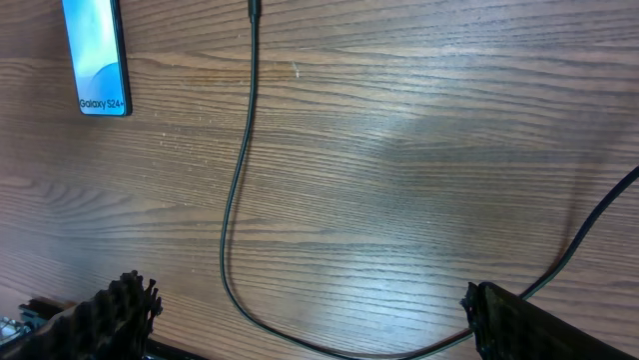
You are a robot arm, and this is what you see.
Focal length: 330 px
Estimate how much forward motion is left before the fingertips draw even with the phone.
a. 30.6 cm
b. 17.1 cm
c. 54.8 cm
a.
What's the horizontal offset of the phone from the tool tip in this view?
a. left by 23.9 cm
b. right by 23.9 cm
a.
The phone: does the gripper go up or down in its camera picture to point straight at it?
a. down
b. up
b.
